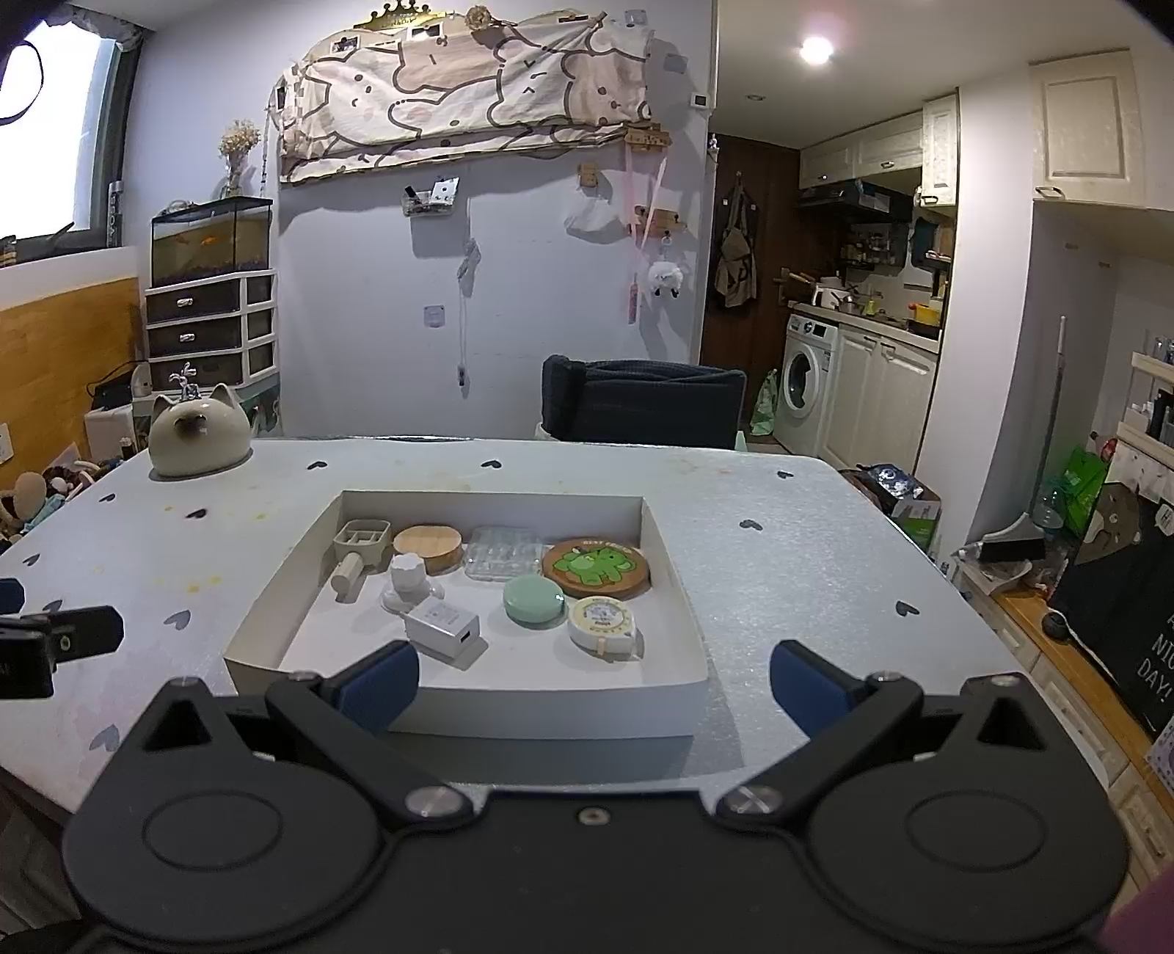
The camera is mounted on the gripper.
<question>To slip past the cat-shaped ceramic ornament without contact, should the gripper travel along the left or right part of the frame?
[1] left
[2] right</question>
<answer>2</answer>
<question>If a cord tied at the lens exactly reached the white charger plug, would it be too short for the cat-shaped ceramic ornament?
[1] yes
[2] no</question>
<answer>1</answer>
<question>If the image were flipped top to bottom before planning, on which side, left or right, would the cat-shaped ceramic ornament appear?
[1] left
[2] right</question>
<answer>1</answer>
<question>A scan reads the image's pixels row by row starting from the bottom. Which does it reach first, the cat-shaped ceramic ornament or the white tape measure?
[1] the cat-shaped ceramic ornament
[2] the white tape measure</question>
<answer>2</answer>
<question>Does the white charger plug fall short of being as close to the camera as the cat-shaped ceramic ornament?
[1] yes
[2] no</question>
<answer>2</answer>
